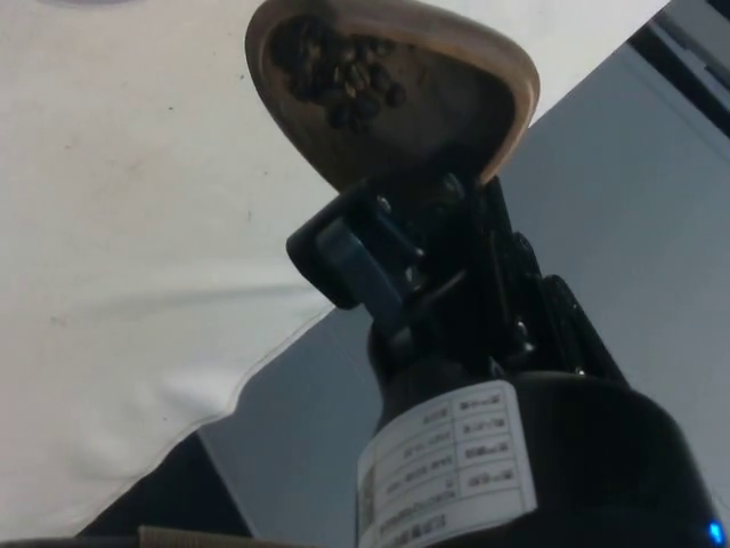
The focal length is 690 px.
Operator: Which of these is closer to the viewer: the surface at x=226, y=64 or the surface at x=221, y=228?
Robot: Closer: the surface at x=226, y=64
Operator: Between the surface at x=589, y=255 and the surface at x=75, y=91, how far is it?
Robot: About 1033mm, straight-line.
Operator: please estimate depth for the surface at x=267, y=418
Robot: 1275mm.
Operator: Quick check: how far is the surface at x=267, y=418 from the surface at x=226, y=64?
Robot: Just about 935mm.
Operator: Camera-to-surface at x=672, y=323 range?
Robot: 1225mm from the camera.
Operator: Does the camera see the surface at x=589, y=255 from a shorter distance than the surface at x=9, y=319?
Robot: No
